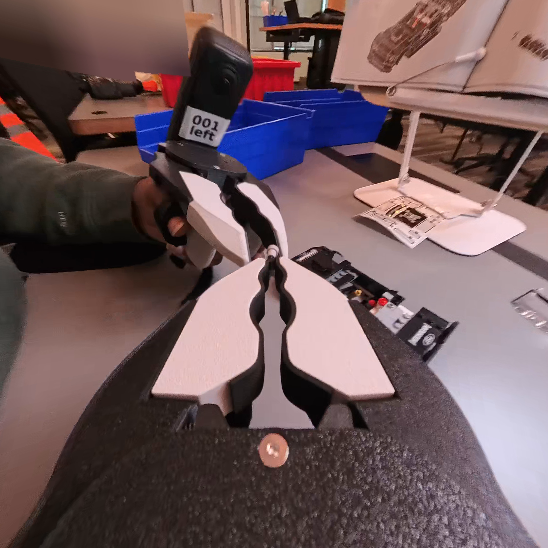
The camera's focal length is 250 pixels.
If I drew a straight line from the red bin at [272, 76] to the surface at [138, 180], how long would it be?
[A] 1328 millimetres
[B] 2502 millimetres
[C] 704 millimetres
C
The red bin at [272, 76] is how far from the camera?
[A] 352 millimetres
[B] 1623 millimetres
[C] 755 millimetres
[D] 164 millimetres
C
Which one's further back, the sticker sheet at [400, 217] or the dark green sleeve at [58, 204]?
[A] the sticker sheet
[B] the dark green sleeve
A
